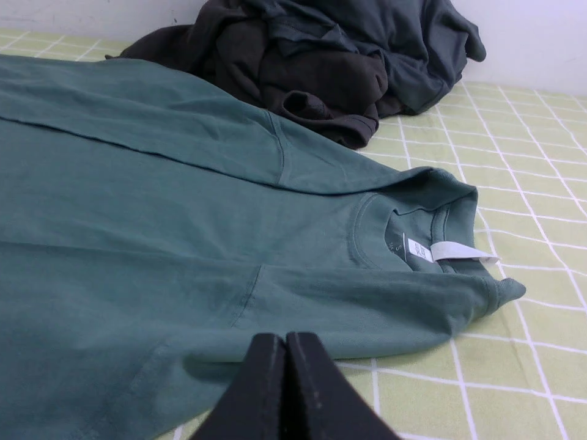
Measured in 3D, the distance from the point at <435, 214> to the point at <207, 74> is 0.327m.
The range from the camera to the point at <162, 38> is 0.652m.
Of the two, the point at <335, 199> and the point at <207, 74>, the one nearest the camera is the point at <335, 199>.
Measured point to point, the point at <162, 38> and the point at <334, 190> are 0.321m apart.
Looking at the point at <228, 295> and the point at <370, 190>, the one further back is the point at <370, 190>.
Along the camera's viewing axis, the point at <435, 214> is 0.464m out.
